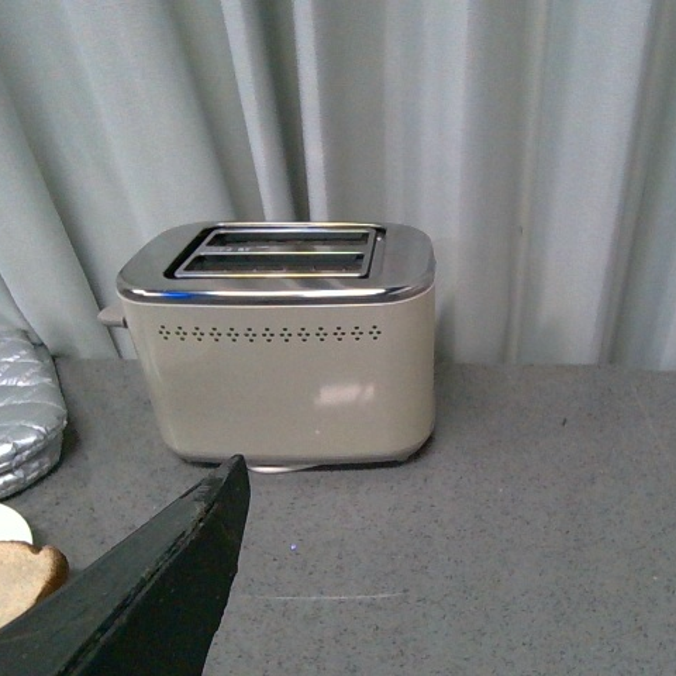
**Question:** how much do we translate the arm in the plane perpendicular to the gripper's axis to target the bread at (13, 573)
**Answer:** Left: 289 mm / down: 257 mm

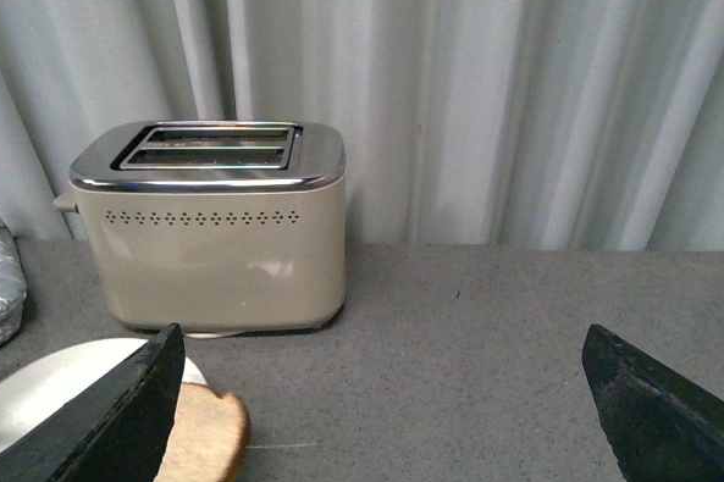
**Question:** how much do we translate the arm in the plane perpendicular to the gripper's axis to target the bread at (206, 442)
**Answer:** Left: 90 mm / down: 206 mm

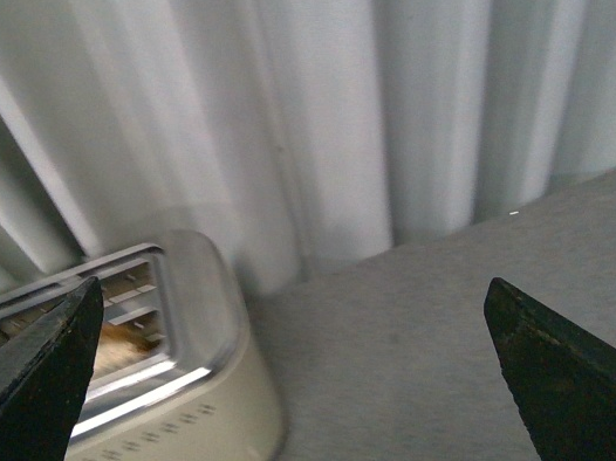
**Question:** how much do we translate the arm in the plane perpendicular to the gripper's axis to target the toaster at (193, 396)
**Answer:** Left: 41 mm / down: 196 mm

